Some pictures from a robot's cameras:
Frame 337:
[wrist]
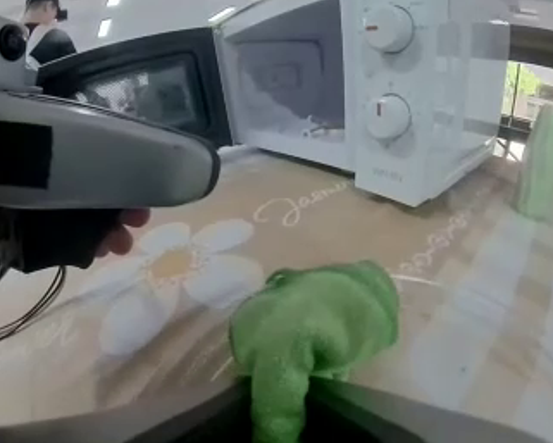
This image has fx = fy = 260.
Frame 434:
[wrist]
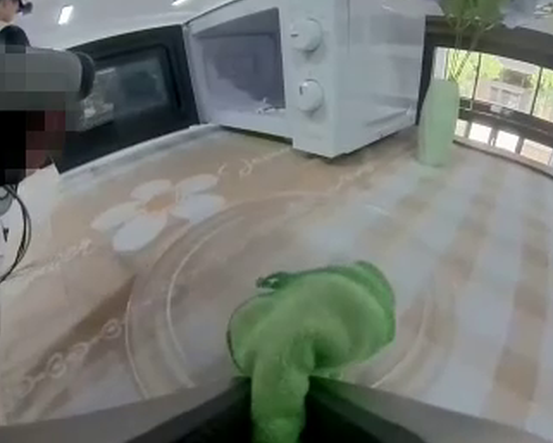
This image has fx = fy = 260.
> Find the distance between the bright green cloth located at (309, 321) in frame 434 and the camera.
Roughly 9.9 centimetres.
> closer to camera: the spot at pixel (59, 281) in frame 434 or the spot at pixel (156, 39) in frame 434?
The spot at pixel (59, 281) in frame 434.
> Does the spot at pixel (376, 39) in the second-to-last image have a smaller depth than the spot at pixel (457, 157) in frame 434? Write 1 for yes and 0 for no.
1
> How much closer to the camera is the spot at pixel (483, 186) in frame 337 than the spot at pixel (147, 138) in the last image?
25.0 centimetres.
